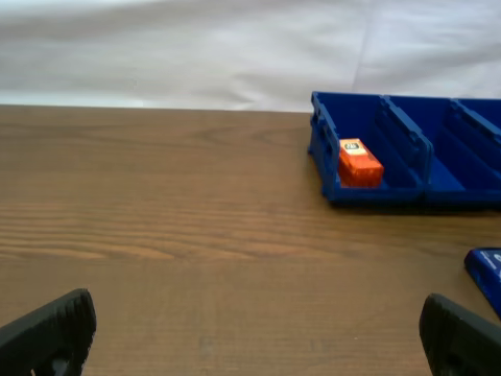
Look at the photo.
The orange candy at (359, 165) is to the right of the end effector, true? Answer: Yes.
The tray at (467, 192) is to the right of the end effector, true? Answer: Yes.
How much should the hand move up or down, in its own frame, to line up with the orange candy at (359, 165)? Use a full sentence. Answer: The up/down offset of the orange candy at (359, 165) from the tool axis, in the end effector's frame, is 7.1 cm down.
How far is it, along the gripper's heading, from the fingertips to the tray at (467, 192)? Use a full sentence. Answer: The approach depth from the fingertips to the tray at (467, 192) is about 27.3 cm.
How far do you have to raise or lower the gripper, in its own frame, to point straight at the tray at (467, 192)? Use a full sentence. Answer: The up/down offset of the tray at (467, 192) from the tool axis, in the gripper frame, is 9.5 cm down.
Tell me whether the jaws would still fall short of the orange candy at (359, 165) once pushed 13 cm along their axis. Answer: Yes.
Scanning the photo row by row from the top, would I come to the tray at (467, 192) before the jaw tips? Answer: Yes.
